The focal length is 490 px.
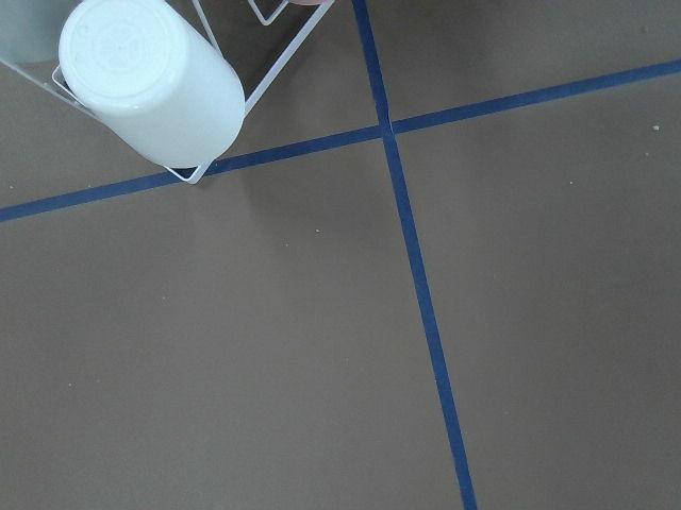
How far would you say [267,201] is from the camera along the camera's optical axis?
37.5 cm

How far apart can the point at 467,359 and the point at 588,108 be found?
0.21 m

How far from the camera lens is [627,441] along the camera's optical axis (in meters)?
0.37

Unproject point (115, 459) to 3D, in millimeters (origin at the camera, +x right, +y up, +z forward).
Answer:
(-171, -154, 375)

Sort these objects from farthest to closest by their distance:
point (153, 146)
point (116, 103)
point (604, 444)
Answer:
point (604, 444), point (153, 146), point (116, 103)

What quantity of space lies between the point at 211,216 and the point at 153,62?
17.3 centimetres

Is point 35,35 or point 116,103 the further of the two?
point 35,35

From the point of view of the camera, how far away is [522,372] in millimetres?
370

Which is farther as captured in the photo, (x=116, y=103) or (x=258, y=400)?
(x=258, y=400)

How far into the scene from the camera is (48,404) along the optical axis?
377 millimetres

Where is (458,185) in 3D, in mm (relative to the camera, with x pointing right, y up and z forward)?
(88, 55, 372)

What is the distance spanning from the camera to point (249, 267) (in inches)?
14.76

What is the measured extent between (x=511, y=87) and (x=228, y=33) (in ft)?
0.72

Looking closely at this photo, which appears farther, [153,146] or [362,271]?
[362,271]

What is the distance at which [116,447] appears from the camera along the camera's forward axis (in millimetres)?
375

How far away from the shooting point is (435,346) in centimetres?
37.1

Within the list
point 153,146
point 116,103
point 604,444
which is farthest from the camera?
point 604,444

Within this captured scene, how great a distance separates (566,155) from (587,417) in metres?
0.20

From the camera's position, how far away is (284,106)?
376 mm

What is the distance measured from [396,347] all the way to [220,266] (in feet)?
0.48

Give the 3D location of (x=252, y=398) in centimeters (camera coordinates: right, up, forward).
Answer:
(-6.7, -10.7, 37.4)

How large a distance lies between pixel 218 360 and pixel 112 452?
0.11 m

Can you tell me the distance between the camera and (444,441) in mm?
370
